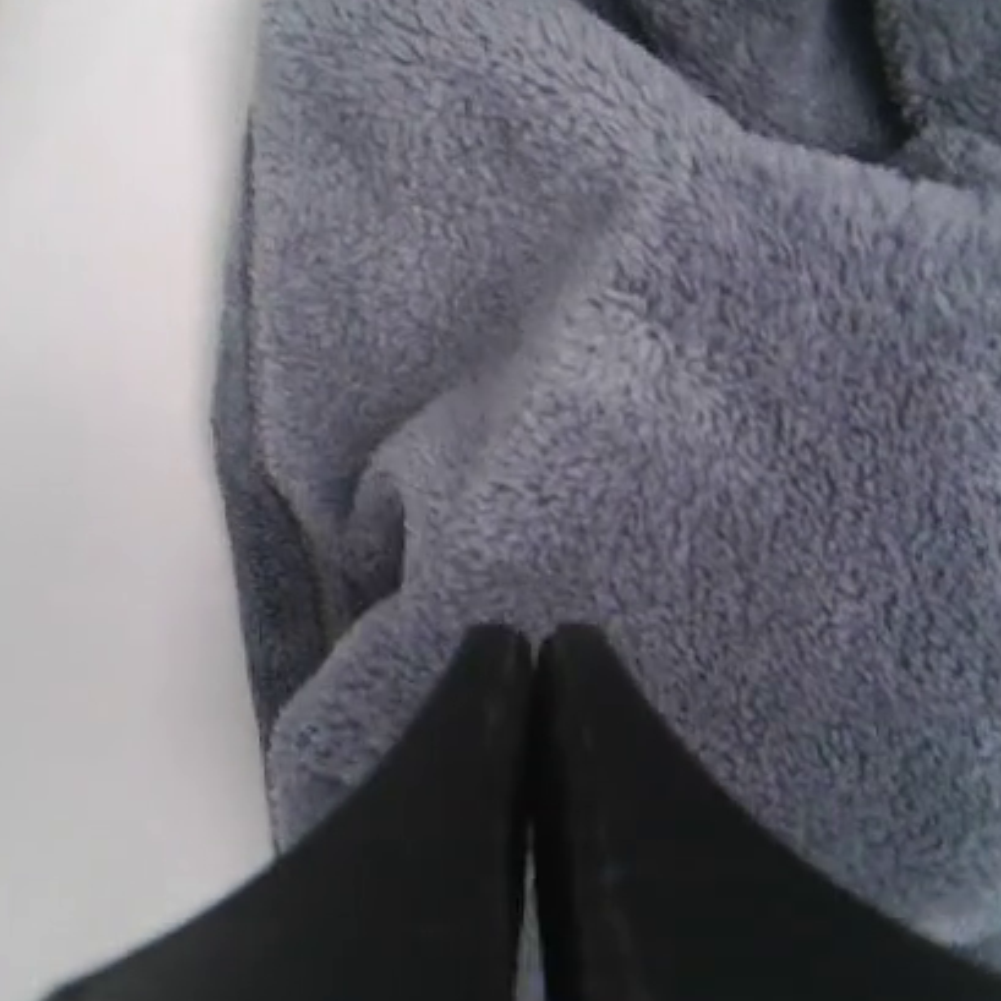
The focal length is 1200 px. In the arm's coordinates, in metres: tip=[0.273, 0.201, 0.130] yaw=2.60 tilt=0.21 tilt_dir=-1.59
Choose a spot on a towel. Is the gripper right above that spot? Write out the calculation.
Towel: at (772, 290)
Spot straight below the gripper: (562, 605)
Gap right in the image ≈ 0.027 m
Gap up in the image ≈ 0.047 m
Image right, in the arm's axes = (cos(yaw), sin(yaw)) = (cos(2.60), sin(2.60)) = (-0.857, 0.516)
Image up, in the arm's axes = (-sin(yaw), cos(yaw)) = (-0.516, -0.857)
Move = gap right × image right + gap up × image up = 0.027 × (-0.857, 0.516) + 0.047 × (-0.516, -0.857) = (-0.047, -0.026) m
New position = tip + move = (0.273, 0.201) + (-0.047, -0.026) = (0.226, 0.175) m
Length of the move = √((-0.047)² + (-0.026)²) = 0.054 m
Lined up (within 0.02 m)? 0.054 ≥ 0.02, so no
